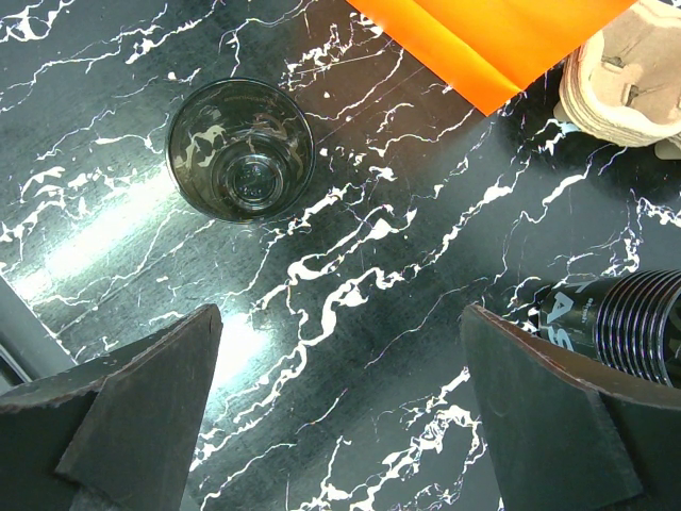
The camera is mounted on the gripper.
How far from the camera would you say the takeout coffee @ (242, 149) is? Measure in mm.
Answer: 341
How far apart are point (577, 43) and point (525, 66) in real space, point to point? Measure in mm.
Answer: 45
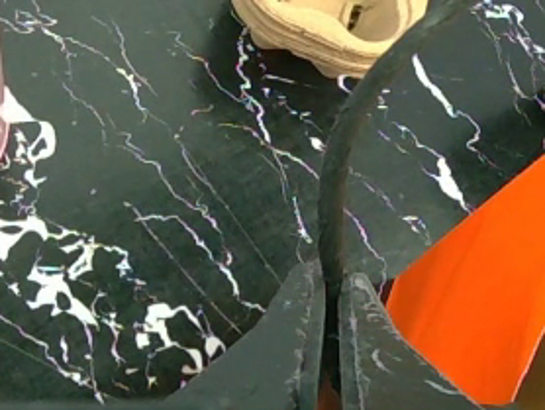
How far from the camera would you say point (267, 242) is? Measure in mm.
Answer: 415
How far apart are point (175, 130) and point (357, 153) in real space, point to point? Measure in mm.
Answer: 107
